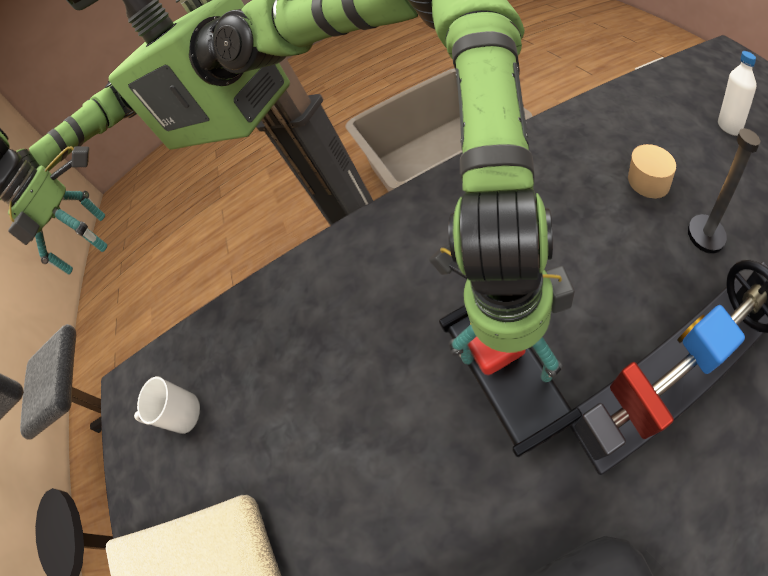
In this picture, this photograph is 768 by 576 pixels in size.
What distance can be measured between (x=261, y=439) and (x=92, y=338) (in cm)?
248.1

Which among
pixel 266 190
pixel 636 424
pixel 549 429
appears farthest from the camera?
pixel 266 190

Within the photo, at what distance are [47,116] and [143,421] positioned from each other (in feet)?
13.131

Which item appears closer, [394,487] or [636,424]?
[636,424]

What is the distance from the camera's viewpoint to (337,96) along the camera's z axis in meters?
2.525

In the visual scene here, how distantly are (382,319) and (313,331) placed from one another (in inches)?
4.66

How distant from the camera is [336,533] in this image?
1.462 feet

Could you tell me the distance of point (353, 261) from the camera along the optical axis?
2.180 feet

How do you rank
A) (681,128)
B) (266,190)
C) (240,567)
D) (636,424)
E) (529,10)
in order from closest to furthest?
(636,424), (240,567), (681,128), (266,190), (529,10)

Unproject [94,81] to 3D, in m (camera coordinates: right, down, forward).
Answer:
(-2.730, -1.947, 2.577)

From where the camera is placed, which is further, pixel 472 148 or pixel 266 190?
pixel 266 190

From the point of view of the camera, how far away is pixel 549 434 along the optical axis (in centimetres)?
38.6

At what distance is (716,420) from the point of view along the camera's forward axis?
1.135 feet

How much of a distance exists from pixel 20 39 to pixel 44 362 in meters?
3.144

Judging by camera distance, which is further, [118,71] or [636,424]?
[118,71]

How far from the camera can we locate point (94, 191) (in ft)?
10.829

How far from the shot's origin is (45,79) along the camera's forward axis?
2.274m

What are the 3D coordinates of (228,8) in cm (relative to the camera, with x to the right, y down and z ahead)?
(-25.3, -45.5, 48.3)

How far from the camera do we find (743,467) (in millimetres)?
300

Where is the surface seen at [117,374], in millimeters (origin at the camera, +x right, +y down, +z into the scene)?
(-623, 202, 744)

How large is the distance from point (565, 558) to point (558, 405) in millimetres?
177

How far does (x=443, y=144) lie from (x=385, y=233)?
1.390 metres

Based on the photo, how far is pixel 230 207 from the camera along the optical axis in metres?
2.260
